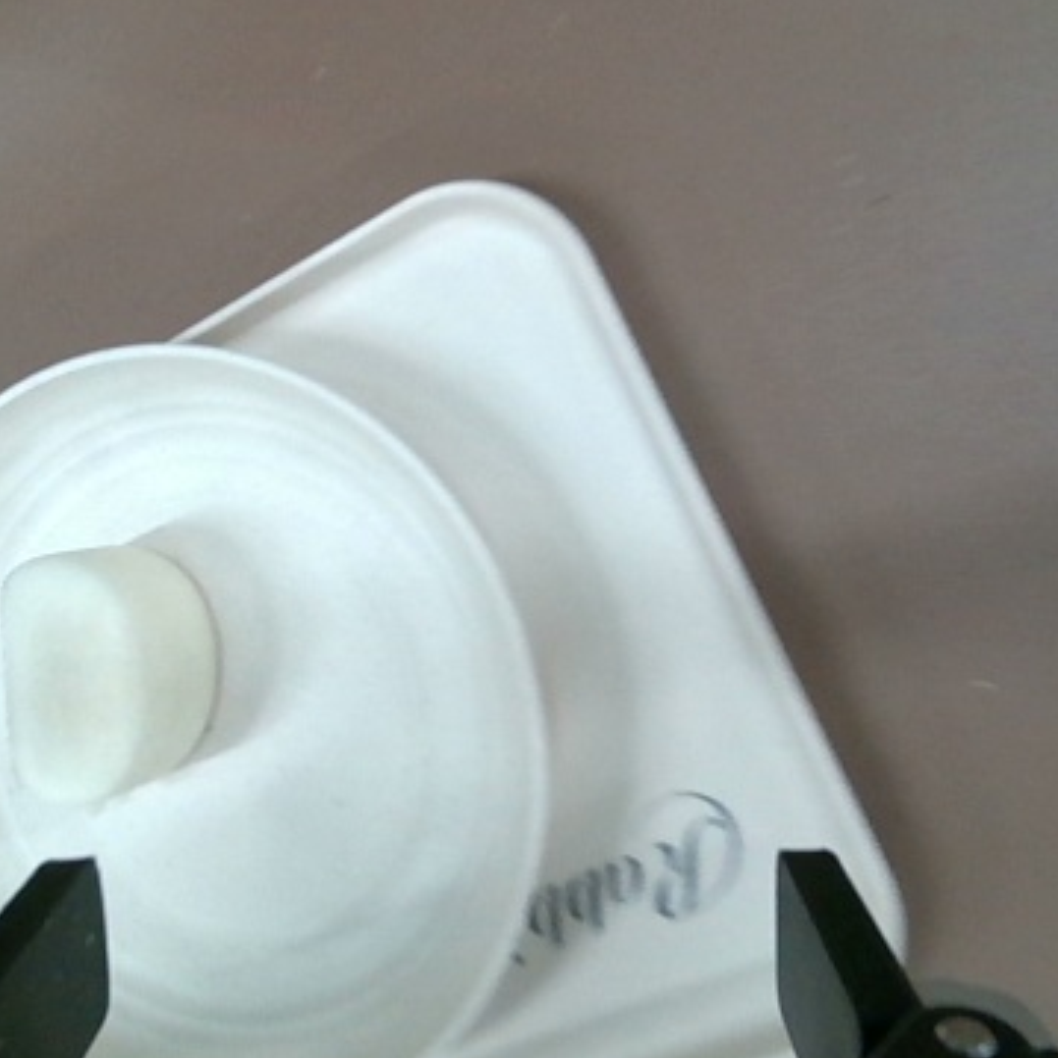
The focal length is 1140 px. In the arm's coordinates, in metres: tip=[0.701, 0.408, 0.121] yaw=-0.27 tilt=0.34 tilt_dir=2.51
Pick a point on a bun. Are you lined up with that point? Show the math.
Bun: at (107, 664)
Going straight down, the gripper lands at: (616, 711)
Error right in the image ≈ -0.110 m
Error up in the image ≈ 0.013 m
Image right, in the arm's axes = (cos(yaw), sin(yaw)) = (cos(-0.27), sin(-0.27)) = (0.964, -0.267)
Image up, in the arm's axes = (-sin(yaw), cos(yaw)) = (0.267, 0.964)
Move = error right × image right + error up × image up = -0.110 × (0.964, -0.267) + 0.013 × (0.267, 0.964) = (-0.103, 0.042) m
Goal = tip + move = (0.701, 0.408) + (-0.103, 0.042) = (0.598, 0.450) m
Distance to move = √((-0.103)² + 0.042²) = 0.111 m
Lined up (within 0.02 m)? 0.111 ≥ 0.02, so no
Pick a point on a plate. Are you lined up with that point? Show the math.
Plate: at (334, 635)
Going straight down, the gripper lands at: (616, 711)
Error right in the image ≈ -0.073 m
Error up in the image ≈ 0.015 m
Image right, in the arm's axes = (cos(yaw), sin(yaw)) = (cos(-0.27), sin(-0.27)) = (0.964, -0.267)
Image up, in the arm's axes = (-sin(yaw), cos(yaw)) = (0.267, 0.964)
Move = error right × image right + error up × image up = -0.073 × (0.964, -0.267) + 0.015 × (0.267, 0.964) = (-0.066, 0.034) m
Goal = tip + move = (0.701, 0.408) + (-0.066, 0.034) = (0.635, 0.442) m
Distance to move = √((-0.066)² + 0.034²) = 0.074 m
Lined up (within 0.02 m)? 0.074 ≥ 0.02, so no
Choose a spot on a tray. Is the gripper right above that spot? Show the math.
Tray: at (673, 605)
Going straight down, the gripper lands at: (616, 711)
Error right in the image ≈ 0.014 m
Error up in the image ≈ 0.026 m
Image right, in the arm's axes = (cos(yaw), sin(yaw)) = (cos(-0.27), sin(-0.27)) = (0.964, -0.267)
Image up, in the arm's axes = (-sin(yaw), cos(yaw)) = (0.267, 0.964)
Move = error right × image right + error up × image up = 0.014 × (0.964, -0.267) + 0.026 × (0.267, 0.964) = (0.020, 0.021) m
Goal = tip + move = (0.701, 0.408) + (0.020, 0.021) = (0.721, 0.429) m
Distance to move = √(0.020² + 0.021²) = 0.029 m
Lined up (within 0.02 m)? 0.029 ≥ 0.02, so no
